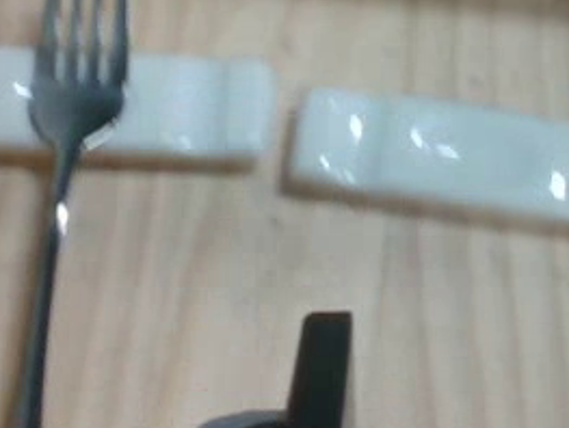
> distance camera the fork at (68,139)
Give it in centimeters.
39 centimeters
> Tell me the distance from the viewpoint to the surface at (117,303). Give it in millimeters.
382 millimeters
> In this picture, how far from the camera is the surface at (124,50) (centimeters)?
39 centimeters
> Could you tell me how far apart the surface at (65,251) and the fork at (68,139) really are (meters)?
0.03 meters
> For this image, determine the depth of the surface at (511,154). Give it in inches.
15 inches
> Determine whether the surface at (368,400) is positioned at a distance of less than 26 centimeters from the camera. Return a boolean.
false
